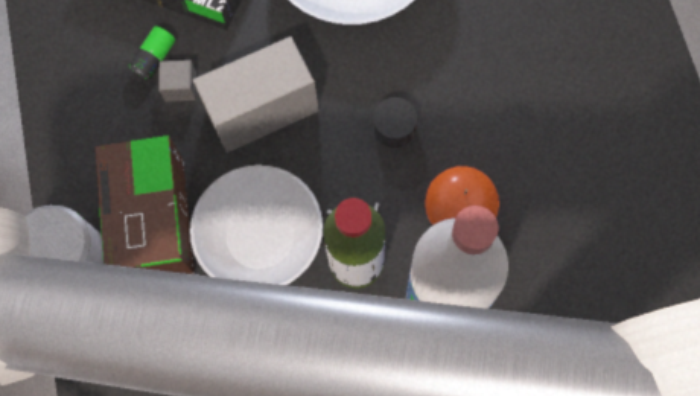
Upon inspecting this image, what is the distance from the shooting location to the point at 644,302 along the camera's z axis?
89.7 cm

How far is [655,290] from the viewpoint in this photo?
2.952 ft

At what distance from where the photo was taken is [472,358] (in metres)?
0.44

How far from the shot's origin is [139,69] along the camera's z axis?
0.96m

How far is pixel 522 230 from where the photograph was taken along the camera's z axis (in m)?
0.92

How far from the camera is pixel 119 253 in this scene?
851 mm

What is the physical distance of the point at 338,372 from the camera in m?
0.46

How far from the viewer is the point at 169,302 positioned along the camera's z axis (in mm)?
502

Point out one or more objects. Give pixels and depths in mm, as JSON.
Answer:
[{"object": "cube", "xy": [177, 81], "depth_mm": 941}, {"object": "bottle", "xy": [355, 242], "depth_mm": 772}, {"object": "bowl", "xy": [256, 226], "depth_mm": 924}]
